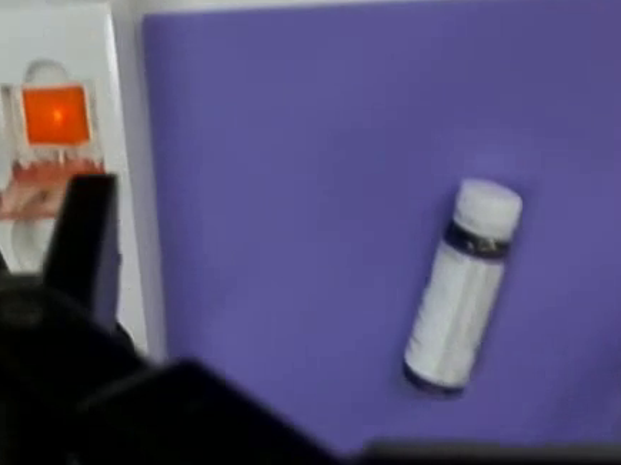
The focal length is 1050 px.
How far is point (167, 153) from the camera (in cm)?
39.8
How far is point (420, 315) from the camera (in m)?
0.40
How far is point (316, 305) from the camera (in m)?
0.41
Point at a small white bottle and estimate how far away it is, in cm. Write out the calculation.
Pixel: (461, 287)
Endpoints: (431, 390), (494, 181)
Size in the image = √((494 - 431)² + (390 - 181)²) = 218 px
Real size ≈ 8.2 cm
Depth = focal length · real size / size in the image = 1050 · 8.2 / 218 = 39.5 cm
